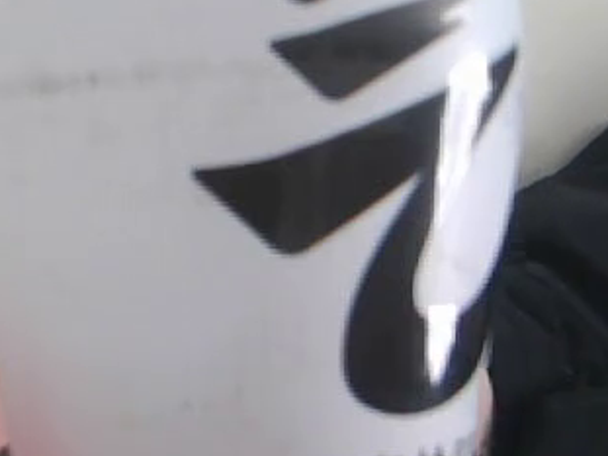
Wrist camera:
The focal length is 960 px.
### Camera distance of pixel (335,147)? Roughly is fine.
Around 86 mm.

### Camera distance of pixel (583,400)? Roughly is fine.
Around 286 mm.

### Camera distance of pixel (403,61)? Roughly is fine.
Around 89 mm.

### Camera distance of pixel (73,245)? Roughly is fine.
Around 86 mm.

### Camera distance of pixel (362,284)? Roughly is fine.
Around 88 mm.

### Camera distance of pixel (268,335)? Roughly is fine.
Around 86 mm.

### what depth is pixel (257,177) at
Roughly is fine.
About 85 mm from the camera.

